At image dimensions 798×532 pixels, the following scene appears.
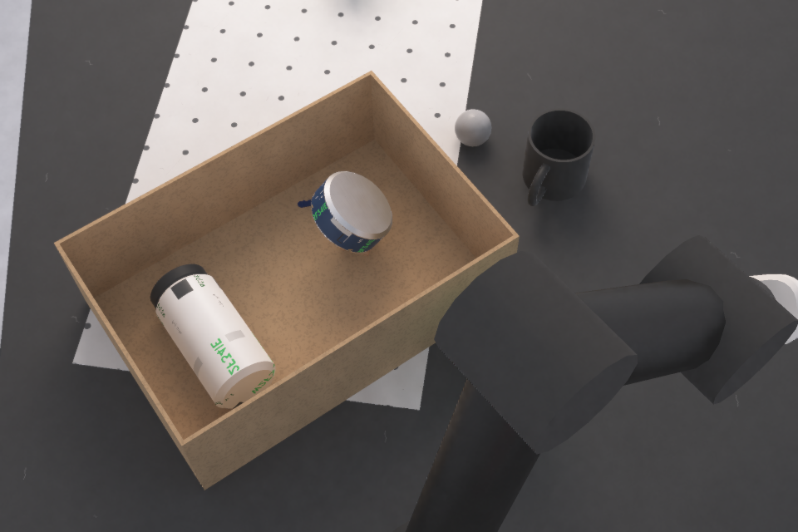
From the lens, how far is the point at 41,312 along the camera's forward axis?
1185 millimetres

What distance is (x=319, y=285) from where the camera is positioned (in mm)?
1192

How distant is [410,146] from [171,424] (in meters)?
0.409

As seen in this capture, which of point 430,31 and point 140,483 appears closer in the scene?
point 140,483

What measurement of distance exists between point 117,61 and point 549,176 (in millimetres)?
560

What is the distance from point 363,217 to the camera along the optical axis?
1135mm

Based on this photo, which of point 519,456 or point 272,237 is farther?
point 272,237

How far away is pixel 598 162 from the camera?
1273mm

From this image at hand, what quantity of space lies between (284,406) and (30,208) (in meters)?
0.424

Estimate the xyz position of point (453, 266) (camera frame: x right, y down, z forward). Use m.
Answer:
(0.060, 0.000, 1.201)

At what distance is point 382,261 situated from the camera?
1.206 metres

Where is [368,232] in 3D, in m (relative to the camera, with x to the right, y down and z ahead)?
(-0.031, -0.035, 1.128)

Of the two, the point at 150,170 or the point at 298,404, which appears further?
the point at 150,170

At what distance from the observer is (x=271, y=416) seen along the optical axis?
104.5 cm

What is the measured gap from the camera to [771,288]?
86.8 cm

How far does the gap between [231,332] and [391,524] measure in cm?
24.4

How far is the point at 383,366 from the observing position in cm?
112.0
